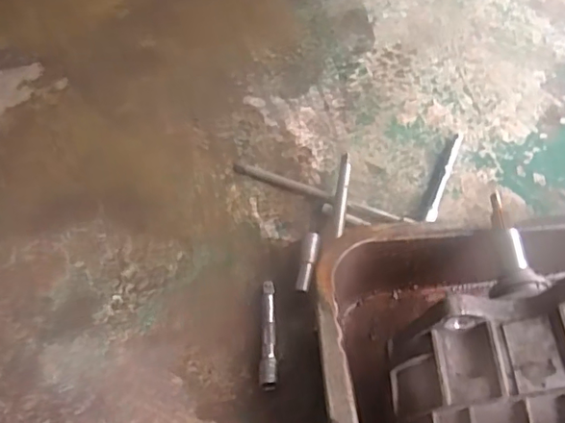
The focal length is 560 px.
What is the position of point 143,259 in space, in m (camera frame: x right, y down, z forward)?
(-0.166, 0.059, 0.686)

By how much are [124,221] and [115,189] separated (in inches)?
2.27

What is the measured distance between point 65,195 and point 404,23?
0.595m

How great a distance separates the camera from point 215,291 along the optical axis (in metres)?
0.651

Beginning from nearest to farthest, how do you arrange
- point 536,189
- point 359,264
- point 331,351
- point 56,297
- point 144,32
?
1. point 331,351
2. point 359,264
3. point 56,297
4. point 536,189
5. point 144,32

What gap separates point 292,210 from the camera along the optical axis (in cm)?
72.4

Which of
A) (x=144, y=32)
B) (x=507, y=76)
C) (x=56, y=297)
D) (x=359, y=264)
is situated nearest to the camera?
(x=359, y=264)

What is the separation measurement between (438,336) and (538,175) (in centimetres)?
39.3

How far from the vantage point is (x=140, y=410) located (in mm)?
569

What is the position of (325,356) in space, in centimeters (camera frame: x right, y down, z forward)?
(3.9, 12.9, 48.7)

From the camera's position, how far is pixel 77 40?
3.390ft

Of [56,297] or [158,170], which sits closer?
[56,297]

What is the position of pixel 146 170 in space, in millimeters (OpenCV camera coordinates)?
(-182, -53, 779)

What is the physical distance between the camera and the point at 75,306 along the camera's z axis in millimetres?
647

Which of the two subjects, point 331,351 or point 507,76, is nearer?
point 331,351

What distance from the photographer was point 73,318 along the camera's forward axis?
2.089 ft

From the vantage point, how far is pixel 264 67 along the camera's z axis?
2.917ft

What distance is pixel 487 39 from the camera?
91.9 centimetres

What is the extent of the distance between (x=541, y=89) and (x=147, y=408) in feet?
2.289

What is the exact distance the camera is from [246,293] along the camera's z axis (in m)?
0.645

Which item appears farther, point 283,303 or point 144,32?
point 144,32

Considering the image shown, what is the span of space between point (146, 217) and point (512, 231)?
438 mm

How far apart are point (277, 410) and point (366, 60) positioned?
572 millimetres
